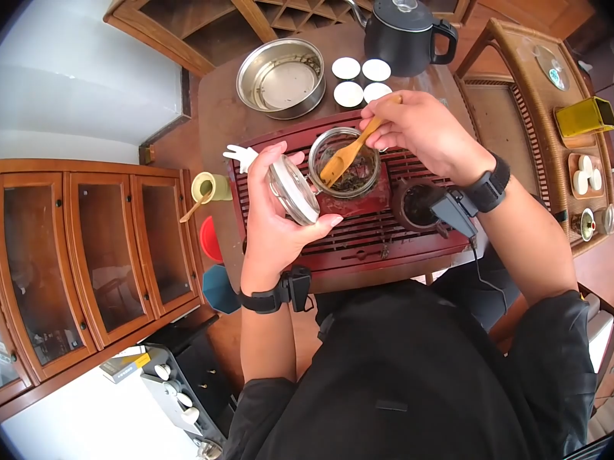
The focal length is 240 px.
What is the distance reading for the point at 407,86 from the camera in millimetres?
389

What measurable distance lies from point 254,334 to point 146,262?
2.966 ft

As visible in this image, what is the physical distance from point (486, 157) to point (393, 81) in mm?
315

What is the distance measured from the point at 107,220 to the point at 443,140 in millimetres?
1527

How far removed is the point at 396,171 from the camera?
1.189 ft

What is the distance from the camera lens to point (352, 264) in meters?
0.402

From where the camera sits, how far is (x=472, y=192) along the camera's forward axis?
192 mm

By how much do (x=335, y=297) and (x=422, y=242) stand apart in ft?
0.862

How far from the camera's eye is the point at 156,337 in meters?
1.003

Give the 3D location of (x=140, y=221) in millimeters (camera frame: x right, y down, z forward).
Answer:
(-773, -45, 902)

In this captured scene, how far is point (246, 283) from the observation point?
0.292 m

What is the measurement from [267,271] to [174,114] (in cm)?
137.0

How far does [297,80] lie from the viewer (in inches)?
15.98

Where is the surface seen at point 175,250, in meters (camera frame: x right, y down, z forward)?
(-0.756, 0.117, 1.209)

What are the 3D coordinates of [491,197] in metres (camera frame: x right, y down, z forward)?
(0.177, -0.032, 0.175)

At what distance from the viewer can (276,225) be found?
0.258 m

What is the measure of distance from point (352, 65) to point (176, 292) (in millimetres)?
1376

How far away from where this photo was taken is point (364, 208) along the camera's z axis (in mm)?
383
